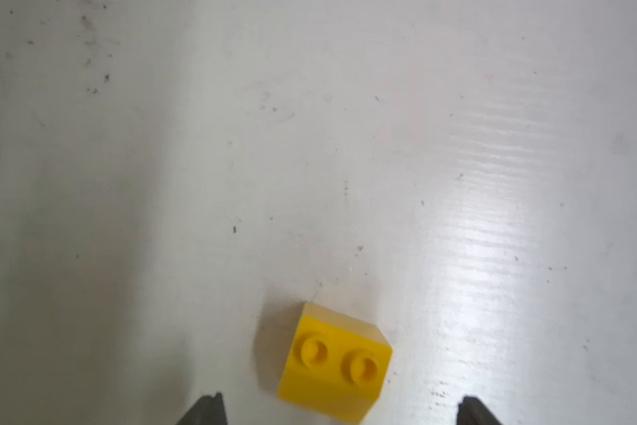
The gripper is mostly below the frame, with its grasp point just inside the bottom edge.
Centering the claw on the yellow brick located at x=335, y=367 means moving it 0.2 centimetres to the left and 0.2 centimetres up.
